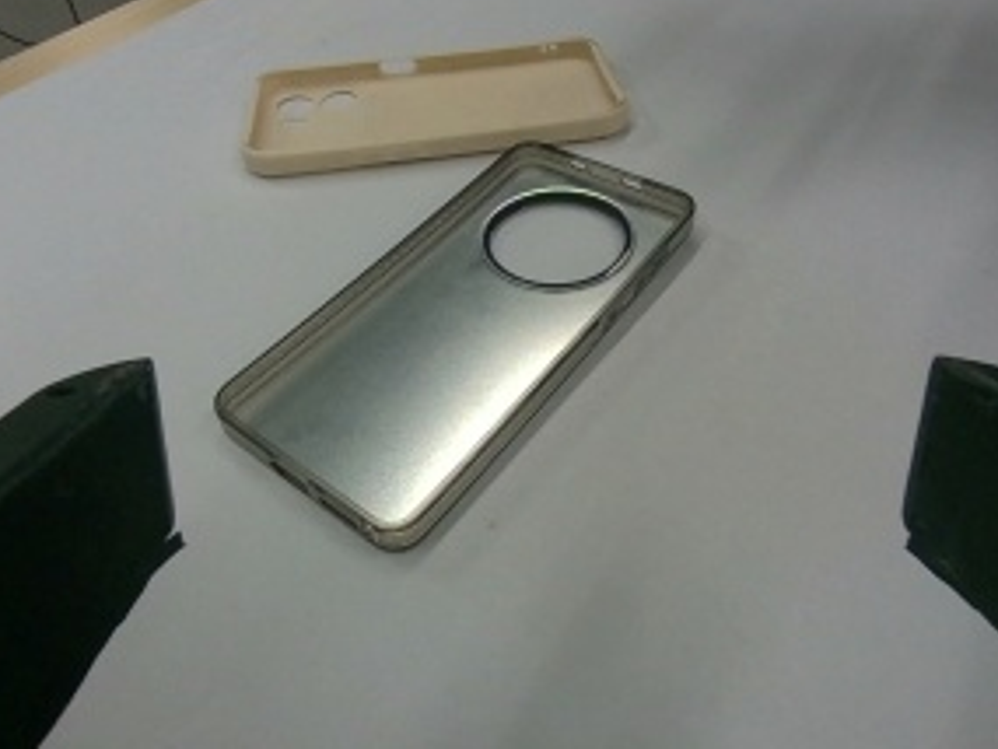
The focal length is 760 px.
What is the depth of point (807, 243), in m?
0.28
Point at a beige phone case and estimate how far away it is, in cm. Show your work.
Location: (435, 103)
Edge pixels: (251, 127), (616, 86)
Size in the image = √((616 - 251)² + (127 - 86)²) = 367 px
Physical size ≈ 17.0 cm
Distance = focal length · physical size / size in the image = 760 · 17.0 / 367 = 35.2 cm
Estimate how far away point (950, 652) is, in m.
0.17
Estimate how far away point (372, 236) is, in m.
0.30
